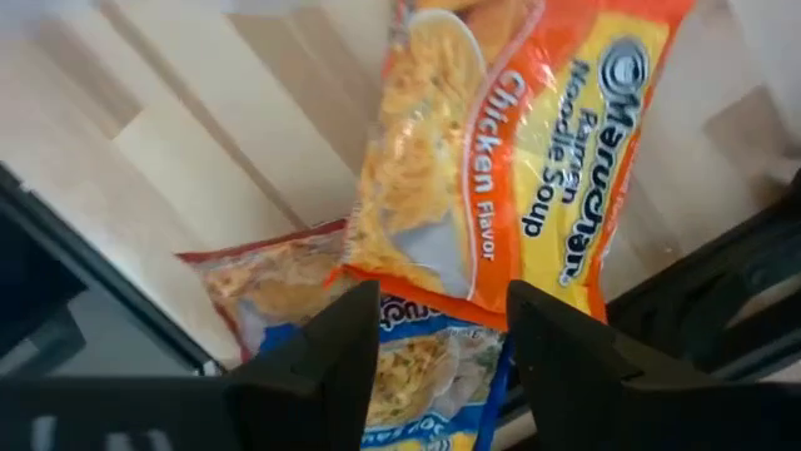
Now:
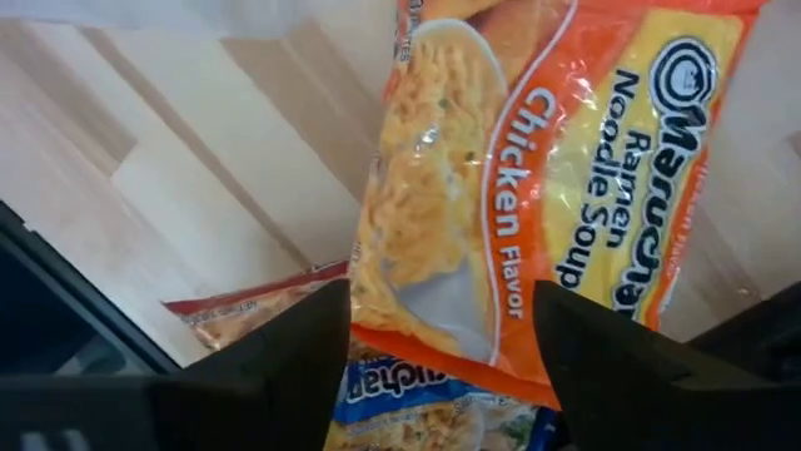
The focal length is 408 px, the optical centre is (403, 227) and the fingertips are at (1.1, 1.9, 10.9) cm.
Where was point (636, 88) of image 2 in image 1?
[587, 75]
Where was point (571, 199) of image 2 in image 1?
[534, 164]
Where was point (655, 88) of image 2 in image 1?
[602, 76]
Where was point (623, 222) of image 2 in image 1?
[575, 183]
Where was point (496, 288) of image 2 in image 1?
[473, 236]
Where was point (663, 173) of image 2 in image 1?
[607, 145]
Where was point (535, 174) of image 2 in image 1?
[506, 142]
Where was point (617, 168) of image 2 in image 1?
[571, 139]
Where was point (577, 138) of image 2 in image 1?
[541, 114]
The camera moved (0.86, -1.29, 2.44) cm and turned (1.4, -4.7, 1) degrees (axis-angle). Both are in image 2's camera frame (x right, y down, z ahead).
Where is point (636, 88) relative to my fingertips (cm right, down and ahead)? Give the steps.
In image 1: (587, 75)
Lens distortion: small, but the point shifts too little to triangulate reliably
Estimated depth ≈ 11.8 cm
Right of the camera = (x - centre x) * depth / focal length = (636 - 403) * 11.8 / 408 = 6.7 cm
Down from the camera = (y - centre y) * depth / focal length = (88 - 227) * 11.8 / 408 = -4.0 cm
From the fingertips = (right, down, depth) - fingertips = (6.7, -4.0, 11.8) - (1.1, 1.9, 10.9) = (5.6, -5.9, 0.9) cm
Between the fingers? no
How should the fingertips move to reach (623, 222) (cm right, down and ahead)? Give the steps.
In image 1: (575, 183)
Lens distortion: small
With the camera's turn undone = (575, 183) rotated by (-1.4, 4.7, -1) degrees = (615, 188)
Shift in y = 188 - 222 = -34 px
Pixels from centre = 188 - 227 = -39 px
Depth = (focal length * move down - pixels from centre * move ahead) / shift = (408 * (-1.29) - (-39) * 2.44) / (-34) = (-526.32 - (-95.16)) / (-34) = -431.16 / (-34) = 12.7 cm
Right of the camera = (x - centre x) * depth / focal length = (623 - 403) * 12.7 / 408 = 6.8 cm
Down from the camera = (y - centre y) * depth / focal length = (222 - 227) * 12.7 / 408 = -0.2 cm
From the fingertips = (right, down, depth) - fingertips = (6.8, -0.2, 12.7) - (1.1, 1.9, 10.9) = (5.7, -2.1, 1.8) cm
Between the fingers? no
